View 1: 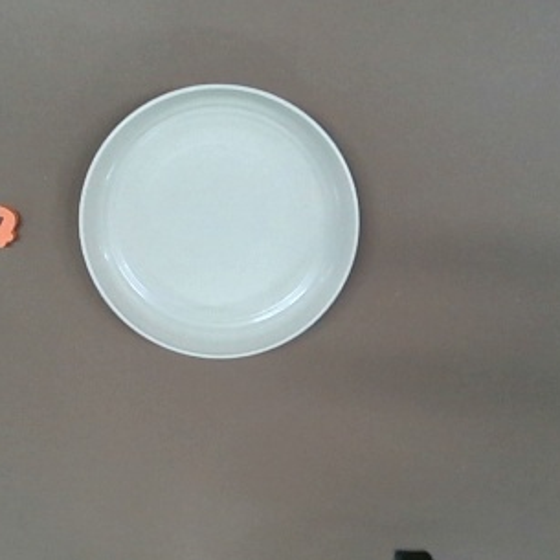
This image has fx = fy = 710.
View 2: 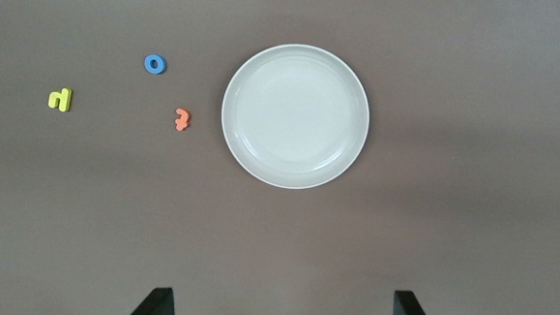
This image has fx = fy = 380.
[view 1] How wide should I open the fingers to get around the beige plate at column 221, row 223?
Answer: approximately 198 mm
